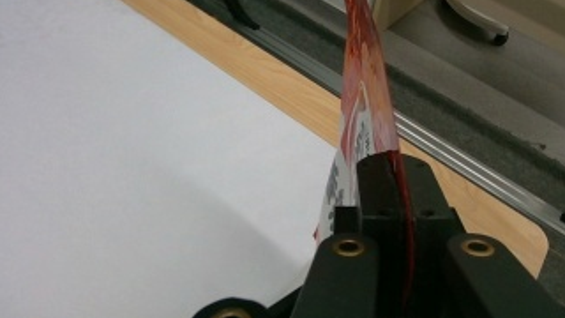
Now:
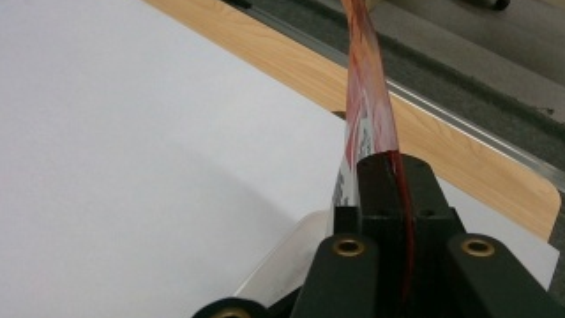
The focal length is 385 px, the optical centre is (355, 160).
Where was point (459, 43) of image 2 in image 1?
[458, 75]
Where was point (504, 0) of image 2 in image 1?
[502, 37]
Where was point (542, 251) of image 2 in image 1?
hidden
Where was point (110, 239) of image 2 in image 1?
[132, 263]
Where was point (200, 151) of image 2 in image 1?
[218, 182]
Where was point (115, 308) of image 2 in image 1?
out of view
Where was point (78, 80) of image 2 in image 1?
[106, 107]
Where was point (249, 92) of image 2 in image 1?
[265, 128]
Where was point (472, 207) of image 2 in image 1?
hidden
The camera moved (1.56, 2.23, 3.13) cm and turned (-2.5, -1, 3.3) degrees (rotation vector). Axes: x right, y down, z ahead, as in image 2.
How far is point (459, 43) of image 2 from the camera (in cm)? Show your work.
In image 1: (458, 75)
Lens distortion: small
Without the rotation = (458, 75) rotated by (2.5, 1, -3.3) degrees = (461, 51)
Disparity in y = 51 - 43 = 8 px, too small to triangulate
Depth ≈ 152.2 cm
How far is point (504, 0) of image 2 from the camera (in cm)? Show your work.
In image 1: (502, 37)
Lens distortion: small
Without the rotation = (502, 37) rotated by (2.5, 1, -3.3) degrees = (504, 9)
Disparity in y = 9 - 0 = 9 px, too small to triangulate
Depth ≈ 166.8 cm
